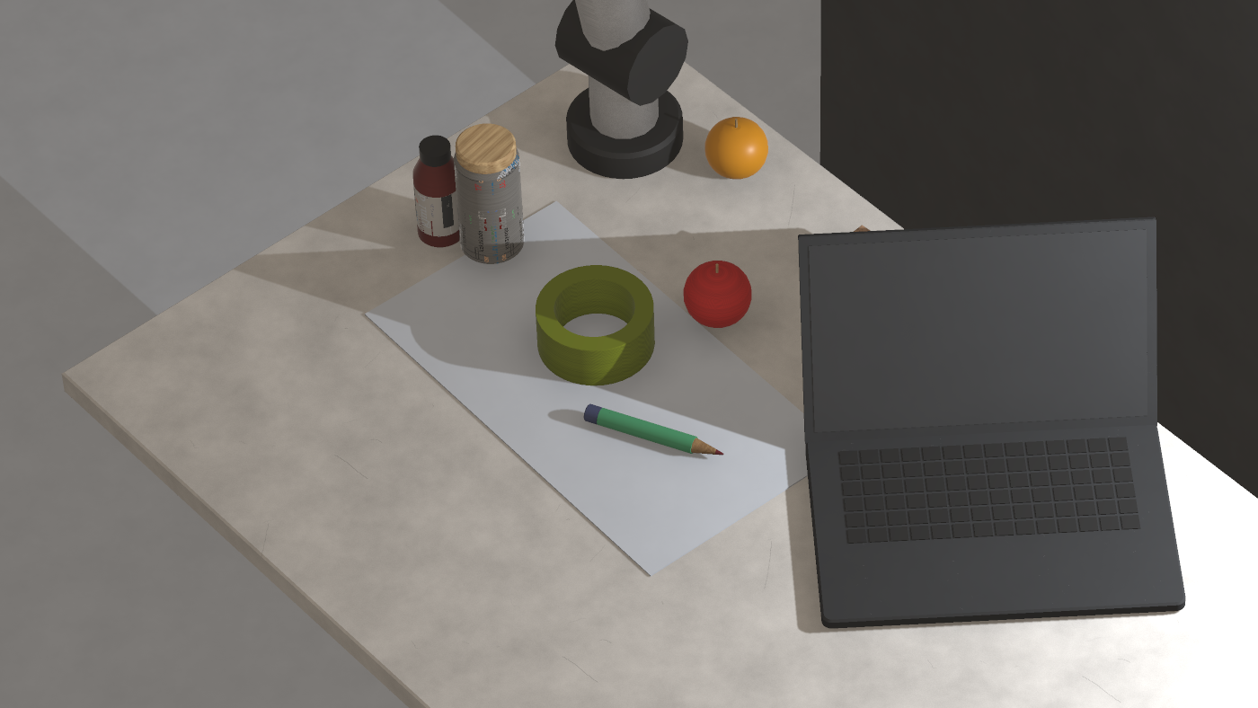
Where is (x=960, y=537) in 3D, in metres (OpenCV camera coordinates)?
(0.298, 0.165, 4.131)

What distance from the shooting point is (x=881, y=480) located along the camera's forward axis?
4.18 metres

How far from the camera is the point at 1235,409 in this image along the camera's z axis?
15.188ft

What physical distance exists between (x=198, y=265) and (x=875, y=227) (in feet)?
3.79

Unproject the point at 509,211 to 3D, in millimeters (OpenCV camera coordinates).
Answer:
(-114, -135, 4349)

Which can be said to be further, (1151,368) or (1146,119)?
(1146,119)

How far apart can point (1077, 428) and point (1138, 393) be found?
6.5cm

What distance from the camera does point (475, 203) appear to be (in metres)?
4.33

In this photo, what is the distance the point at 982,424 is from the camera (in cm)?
421.5

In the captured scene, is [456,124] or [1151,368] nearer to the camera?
[1151,368]

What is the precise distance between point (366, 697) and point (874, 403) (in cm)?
89.1

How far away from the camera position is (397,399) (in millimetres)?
4284

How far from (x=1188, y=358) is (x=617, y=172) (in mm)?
633

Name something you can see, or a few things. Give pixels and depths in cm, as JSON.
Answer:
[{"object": "laptop", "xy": [985, 423], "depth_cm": 421.4}]

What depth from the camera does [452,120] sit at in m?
5.47

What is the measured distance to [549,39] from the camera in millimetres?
5559

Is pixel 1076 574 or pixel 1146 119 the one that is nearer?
pixel 1076 574

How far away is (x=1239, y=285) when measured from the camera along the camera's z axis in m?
4.51
